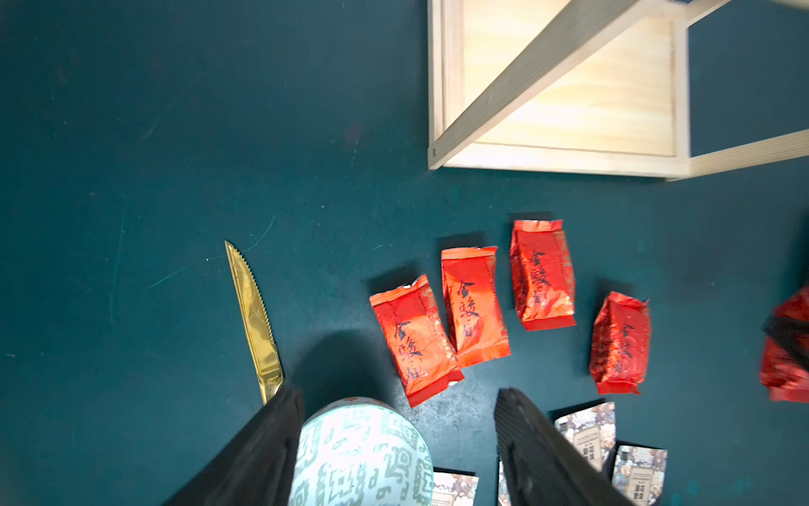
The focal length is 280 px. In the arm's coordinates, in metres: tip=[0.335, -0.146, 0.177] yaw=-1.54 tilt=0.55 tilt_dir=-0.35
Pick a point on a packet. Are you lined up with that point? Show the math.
Packet: pixel (478, 336)
Where the gripper would land: (359, 311)
Gap right in the picture ≈ 0.107 m
Gap up in the picture ≈ -0.022 m
Picture right, in the arm's axes = (cos(yaw), sin(yaw)) = (cos(-1.54), sin(-1.54)) = (0.031, -1.000)
Picture up, in the arm's axes = (-sin(yaw), cos(yaw)) = (1.000, 0.031)
Move = gap right * picture right + gap up * picture up = 0.107 * (0.031, -1.000) + (-0.022) * (1.000, 0.031) = (-0.019, -0.108) m
Target = tip + move = (0.335, -0.146) + (-0.019, -0.108) = (0.316, -0.254) m
Length of the move = sqrt((-0.019)^2 + (-0.108)^2) = 0.110 m
Lined up (within 0.02 m)? 0.110 >= 0.02, so no
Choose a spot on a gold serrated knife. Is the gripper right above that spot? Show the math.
Gold serrated knife: pixel (251, 304)
Where the gripper would land: (359, 311)
Gap right in the picture ≈ -0.090 m
Gap up in the picture ≈ 0.010 m
Picture right, in the arm's axes = (cos(yaw), sin(yaw)) = (cos(-1.54), sin(-1.54)) = (0.031, -1.000)
Picture up, in the arm's axes = (-sin(yaw), cos(yaw)) = (1.000, 0.031)
Move = gap right * picture right + gap up * picture up = -0.090 * (0.031, -1.000) + 0.010 * (1.000, 0.031) = (0.007, 0.090) m
Target = tip + move = (0.335, -0.146) + (0.007, 0.090) = (0.342, -0.056) m
Length of the move = sqrt(0.007^2 + 0.090^2) = 0.090 m
Lined up (within 0.02 m)? 0.090 >= 0.02, so no
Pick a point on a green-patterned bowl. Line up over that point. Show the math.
Green-patterned bowl: pixel (363, 456)
Where the gripper would land: (359, 311)
Gap right in the picture ≈ 0.002 m
Gap up in the picture ≈ -0.115 m
Picture right, in the arm's axes = (cos(yaw), sin(yaw)) = (cos(-1.54), sin(-1.54)) = (0.031, -1.000)
Picture up, in the arm's axes = (-sin(yaw), cos(yaw)) = (1.000, 0.031)
Move = gap right * picture right + gap up * picture up = 0.002 * (0.031, -1.000) + (-0.115) * (1.000, 0.031) = (-0.115, -0.006) m
Target = tip + move = (0.335, -0.146) + (-0.115, -0.006) = (0.220, -0.152) m
Length of the move = sqrt((-0.115)^2 + (-0.006)^2) = 0.115 m
Lined up already (within 0.02 m)? 0.115 >= 0.02, so no
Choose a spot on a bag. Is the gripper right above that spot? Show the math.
Bag: pixel (543, 278)
Where the gripper would land: (359, 311)
Gap right in the picture ≈ 0.173 m
Gap up in the picture ≈ 0.026 m
Picture right, in the arm's axes = (cos(yaw), sin(yaw)) = (cos(-1.54), sin(-1.54)) = (0.031, -1.000)
Picture up, in the arm's axes = (-sin(yaw), cos(yaw)) = (1.000, 0.031)
Move = gap right * picture right + gap up * picture up = 0.173 * (0.031, -1.000) + 0.026 * (1.000, 0.031) = (0.031, -0.172) m
Target = tip + move = (0.335, -0.146) + (0.031, -0.172) = (0.366, -0.318) m
Length of the move = sqrt(0.031^2 + (-0.172)^2) = 0.175 m
Lined up (within 0.02 m)? 0.175 >= 0.02, so no
